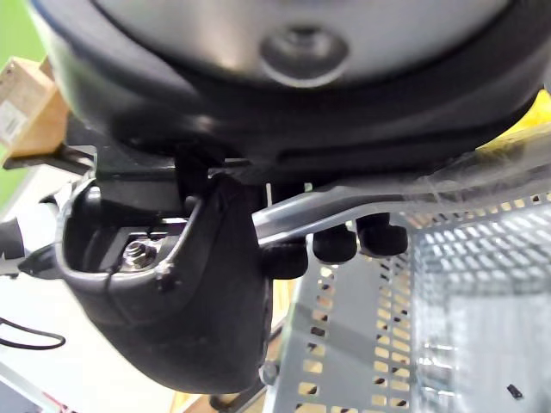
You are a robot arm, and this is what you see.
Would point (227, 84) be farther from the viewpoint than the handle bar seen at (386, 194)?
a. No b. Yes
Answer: a
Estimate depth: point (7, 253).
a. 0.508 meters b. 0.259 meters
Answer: b
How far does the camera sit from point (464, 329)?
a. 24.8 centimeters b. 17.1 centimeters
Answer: a
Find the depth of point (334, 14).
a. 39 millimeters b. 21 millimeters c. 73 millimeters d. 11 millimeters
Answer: a
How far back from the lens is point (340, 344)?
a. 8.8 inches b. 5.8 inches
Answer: a
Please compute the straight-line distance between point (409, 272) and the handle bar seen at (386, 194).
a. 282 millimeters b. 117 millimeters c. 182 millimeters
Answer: a
